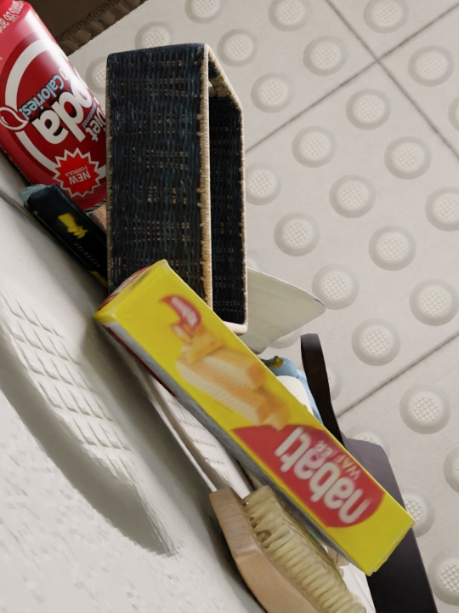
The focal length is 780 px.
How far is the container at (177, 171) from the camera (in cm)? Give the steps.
Edge pixels: (208, 45), (215, 313)
True size ≈ 19.2 cm
Apparent size = √((215 − 208)² + (313 − 45)²) = 268 px
Distance = focal length × true size / apparent size = 780 × 19.2 / 268 = 55.9 cm
